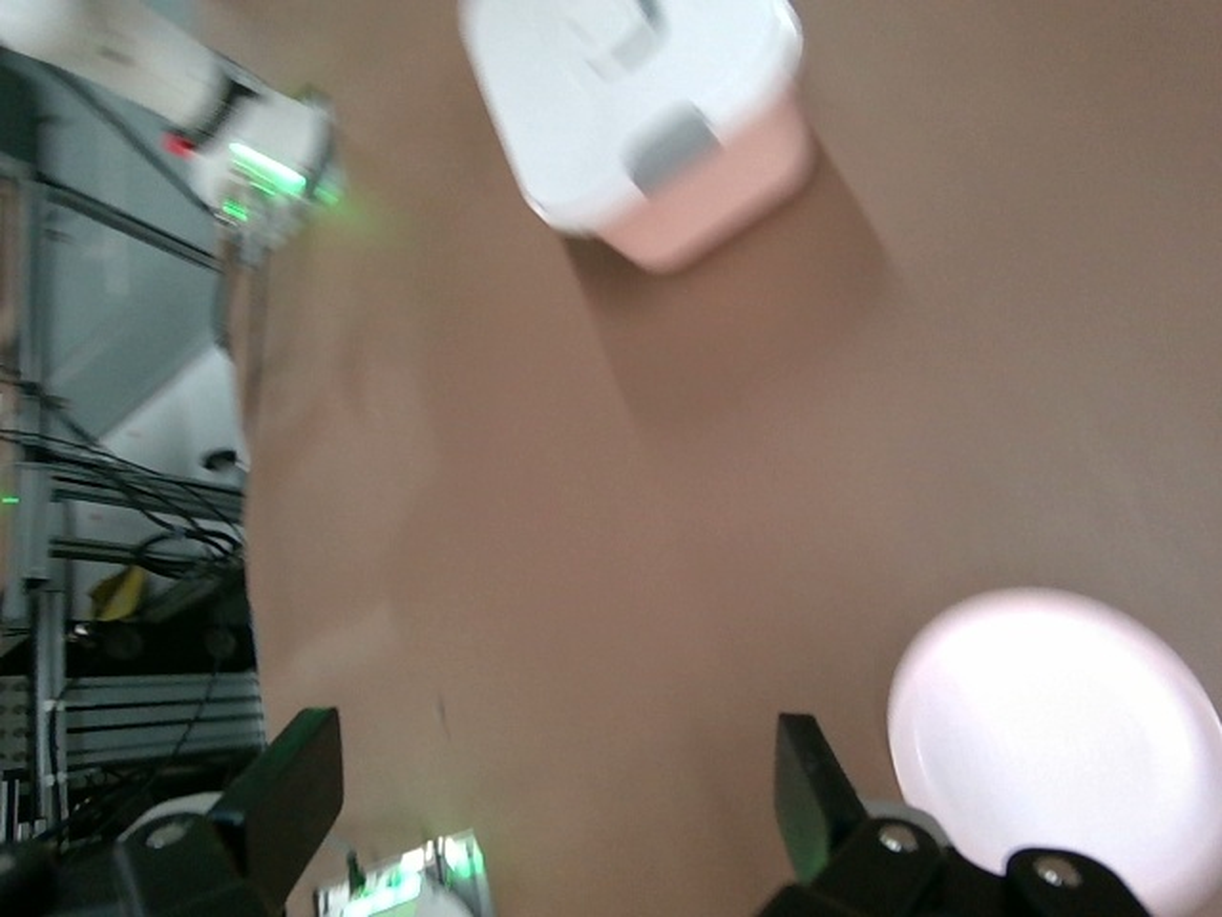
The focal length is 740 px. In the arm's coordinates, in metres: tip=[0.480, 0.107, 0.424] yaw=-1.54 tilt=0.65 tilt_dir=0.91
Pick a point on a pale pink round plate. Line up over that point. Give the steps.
Pale pink round plate: pixel (1068, 736)
Going straight down, the gripper lands at: (900, 685)
Gap right in the picture ≈ 0.096 m
Gap up in the picture ≈ -0.032 m
Picture right, in the arm's axes = (cos(yaw), sin(yaw)) = (cos(-1.54), sin(-1.54)) = (0.031, -1.000)
Picture up, in the arm's axes = (-sin(yaw), cos(yaw)) = (1.000, 0.031)
Move = gap right × picture right + gap up × picture up = 0.096 × (0.031, -1.000) + (-0.032) × (1.000, 0.031) = (-0.029, -0.097) m
Target = tip + move = (0.480, 0.107) + (-0.029, -0.097) = (0.451, 0.010) m
Distance to move = √((-0.029)² + (-0.097)²) = 0.101 m
Lined up to begin with (within 0.02 m)? 0.101 ≥ 0.02, so no
